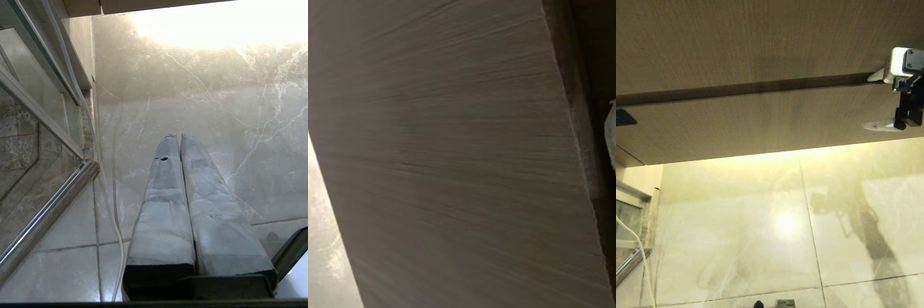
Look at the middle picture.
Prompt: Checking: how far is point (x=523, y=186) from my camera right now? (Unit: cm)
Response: 14.6

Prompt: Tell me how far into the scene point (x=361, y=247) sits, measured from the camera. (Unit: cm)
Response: 29.6

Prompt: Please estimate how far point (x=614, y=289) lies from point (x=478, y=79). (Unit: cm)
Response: 6.0

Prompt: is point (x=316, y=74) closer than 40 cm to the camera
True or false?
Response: true

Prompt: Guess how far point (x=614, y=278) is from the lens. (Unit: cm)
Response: 13.0

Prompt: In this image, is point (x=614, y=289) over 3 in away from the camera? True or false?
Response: true

